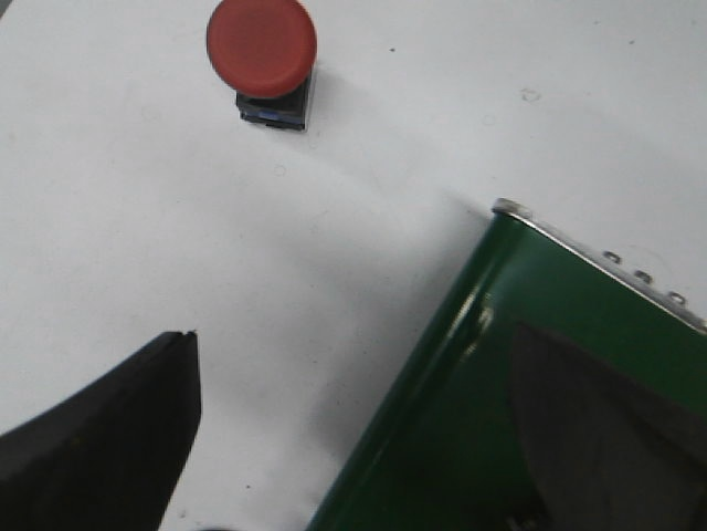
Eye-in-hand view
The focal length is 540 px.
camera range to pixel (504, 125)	0.267 meters.
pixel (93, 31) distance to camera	0.263 meters.
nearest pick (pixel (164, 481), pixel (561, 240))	Pixel (164, 481).
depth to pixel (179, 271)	0.264 meters.
